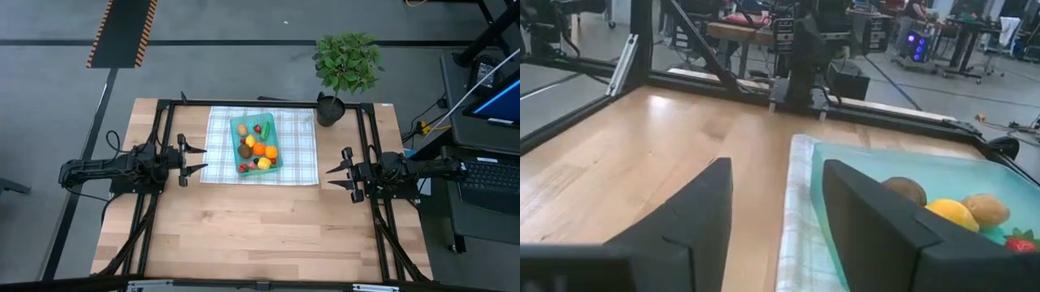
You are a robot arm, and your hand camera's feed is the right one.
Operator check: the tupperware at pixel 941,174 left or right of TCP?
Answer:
right
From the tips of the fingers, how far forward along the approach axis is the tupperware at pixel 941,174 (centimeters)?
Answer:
30.5 centimetres
